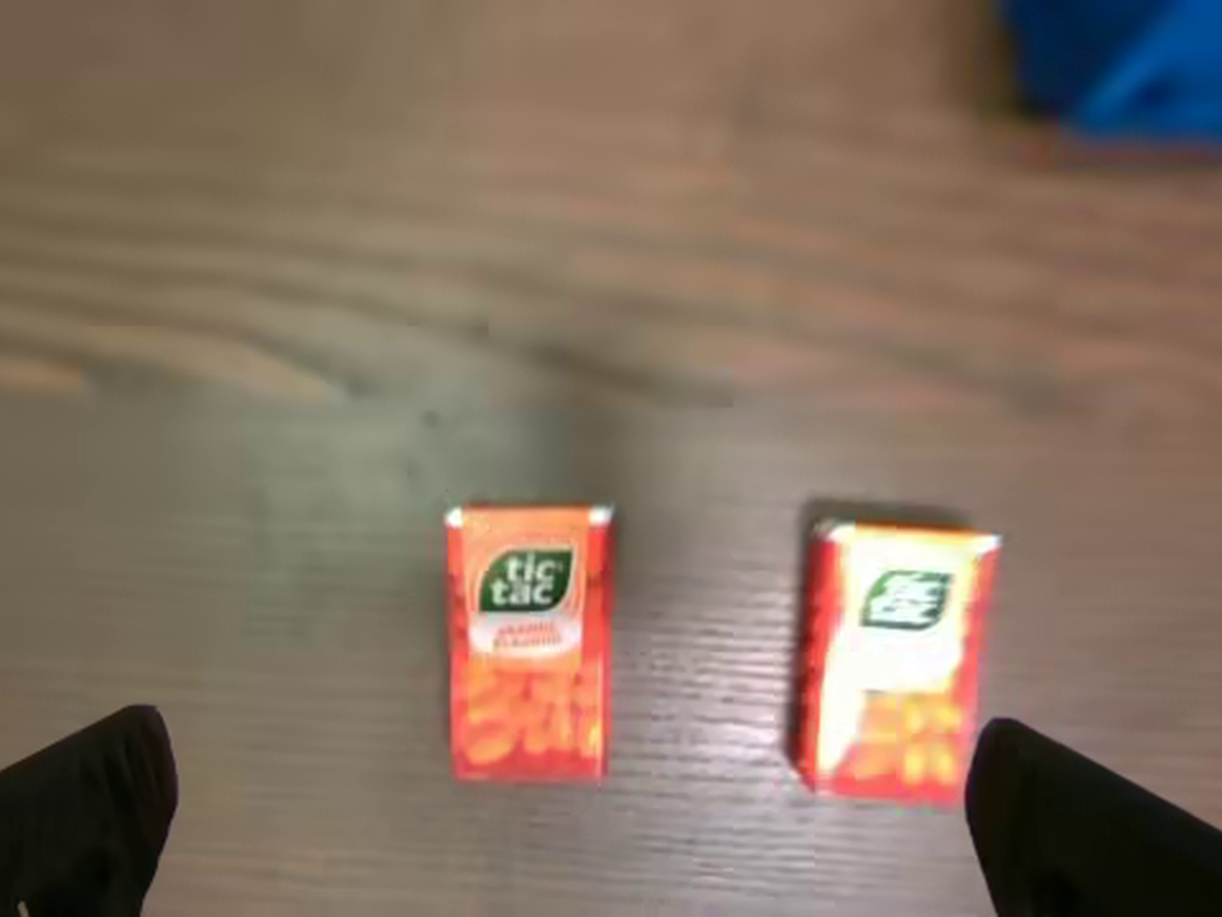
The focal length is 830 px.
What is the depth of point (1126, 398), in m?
0.20
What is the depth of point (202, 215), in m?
0.20
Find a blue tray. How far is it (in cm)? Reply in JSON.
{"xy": [1213, 72], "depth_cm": 16.2}
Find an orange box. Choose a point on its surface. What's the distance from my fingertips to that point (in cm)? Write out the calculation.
Where the fingertips would meet: at (554, 766), depth ≈ 9.6 cm
Orange box: at (528, 551), depth ≈ 18.8 cm
Forward = object depth − fingertip depth = 18.8 − 9.6 = 9.2 cm
Right of the fingertips ≈ -0.6 cm
Down from the fingertips ≈ -1.5 cm
Straight-line distance = √(forward² + right² + down²) = √(9.2² + (-0.6)² + (-1.5)²) = 9.3 cm
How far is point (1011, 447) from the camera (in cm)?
19.7
